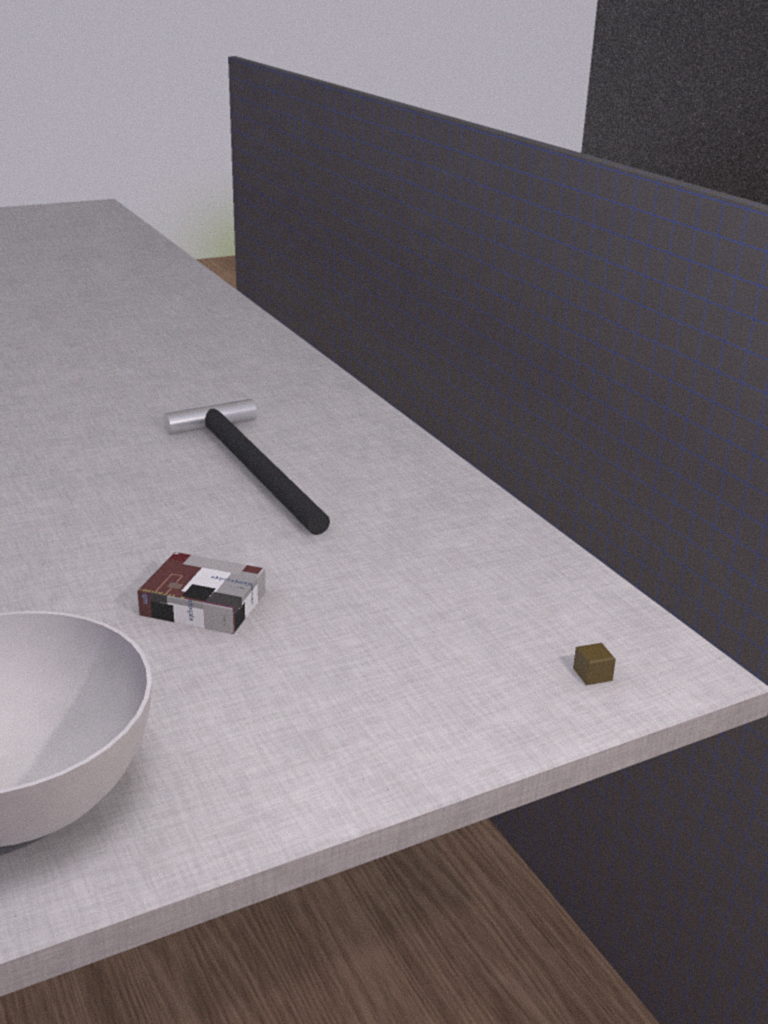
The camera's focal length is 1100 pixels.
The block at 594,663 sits 88.4 cm from the camera.
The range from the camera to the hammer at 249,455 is 121.6 cm.
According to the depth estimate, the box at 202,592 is 95.4 cm from the camera.
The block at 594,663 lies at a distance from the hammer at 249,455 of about 49.6 cm.
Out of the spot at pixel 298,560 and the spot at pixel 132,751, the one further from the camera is the spot at pixel 298,560.
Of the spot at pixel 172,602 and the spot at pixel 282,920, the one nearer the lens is the spot at pixel 172,602.
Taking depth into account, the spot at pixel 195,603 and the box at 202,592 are 1.5 cm apart.
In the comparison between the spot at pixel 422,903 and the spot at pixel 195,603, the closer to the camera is the spot at pixel 195,603.
